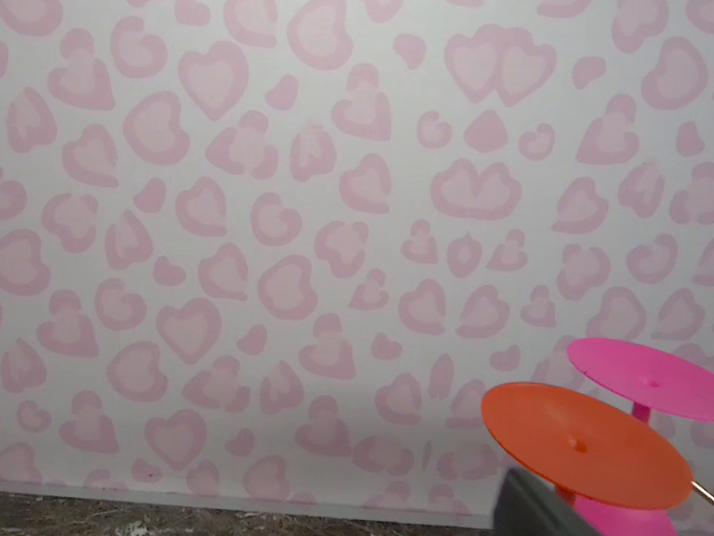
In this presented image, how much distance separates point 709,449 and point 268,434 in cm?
55.3

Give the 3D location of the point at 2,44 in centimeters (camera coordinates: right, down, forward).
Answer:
(-35.2, -20.7, 45.9)

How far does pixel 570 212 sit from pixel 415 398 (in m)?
0.268

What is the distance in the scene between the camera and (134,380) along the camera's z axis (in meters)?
0.611

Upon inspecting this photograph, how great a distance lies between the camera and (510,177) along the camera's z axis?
65.6 centimetres

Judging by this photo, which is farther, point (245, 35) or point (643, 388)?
point (245, 35)

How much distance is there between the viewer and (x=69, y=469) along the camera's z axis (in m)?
0.625

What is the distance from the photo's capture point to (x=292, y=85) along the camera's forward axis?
0.558 m

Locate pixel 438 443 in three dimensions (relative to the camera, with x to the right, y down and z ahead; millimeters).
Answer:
(88, 194, 738)

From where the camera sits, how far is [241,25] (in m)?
0.524

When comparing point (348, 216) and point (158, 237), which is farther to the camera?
point (348, 216)

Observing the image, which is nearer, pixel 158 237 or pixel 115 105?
pixel 115 105

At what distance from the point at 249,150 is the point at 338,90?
112mm

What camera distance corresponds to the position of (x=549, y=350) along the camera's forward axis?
28.94 inches

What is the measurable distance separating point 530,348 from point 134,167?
19.78 inches

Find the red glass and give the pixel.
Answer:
(582,448)

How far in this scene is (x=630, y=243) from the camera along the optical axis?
0.717 m

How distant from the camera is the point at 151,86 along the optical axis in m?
0.516
